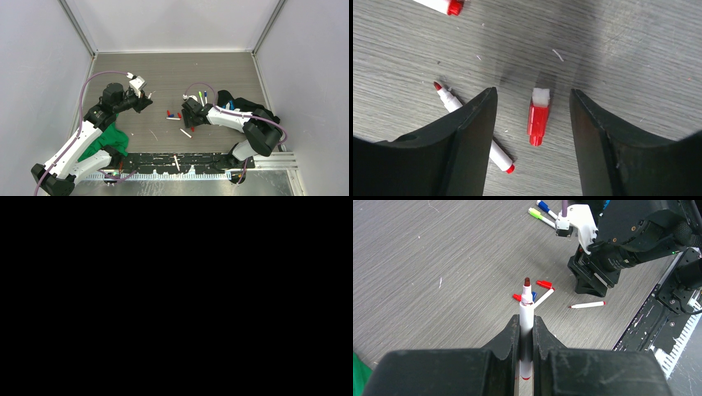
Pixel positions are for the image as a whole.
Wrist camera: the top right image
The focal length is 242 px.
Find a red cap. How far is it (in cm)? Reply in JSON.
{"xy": [538, 118], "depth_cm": 15.1}
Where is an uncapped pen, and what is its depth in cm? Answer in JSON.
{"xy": [449, 99], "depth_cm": 15.8}
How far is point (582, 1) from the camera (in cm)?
12.9
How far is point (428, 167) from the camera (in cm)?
5.7
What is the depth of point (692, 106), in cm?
15.1
